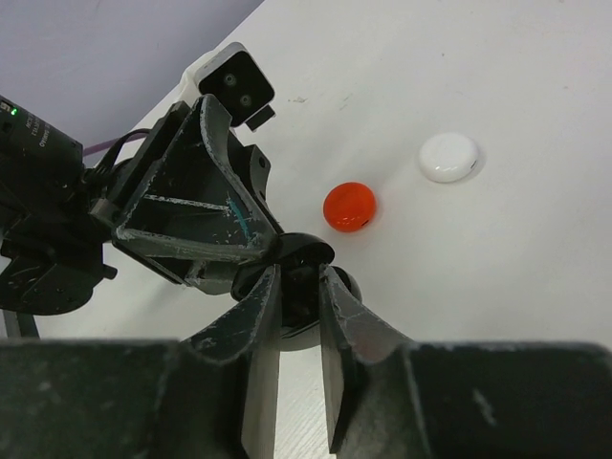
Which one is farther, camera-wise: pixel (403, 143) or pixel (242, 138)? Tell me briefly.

From the camera's viewpoint, the farther of pixel (403, 143) and pixel (242, 138) is pixel (242, 138).

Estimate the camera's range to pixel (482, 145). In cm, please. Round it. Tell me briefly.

The distance from the camera to pixel (482, 145) is 33 centimetres.

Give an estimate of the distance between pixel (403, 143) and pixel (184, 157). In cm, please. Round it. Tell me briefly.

Pixel (184, 157) lies at a distance from pixel (403, 143) of about 24 centimetres.

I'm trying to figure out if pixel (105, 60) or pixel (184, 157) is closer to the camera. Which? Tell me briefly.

Depth-wise, of pixel (105, 60) and pixel (184, 157), the nearer is pixel (184, 157).

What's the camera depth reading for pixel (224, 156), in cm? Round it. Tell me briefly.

The z-distance from the camera to pixel (224, 156) is 19 centimetres.

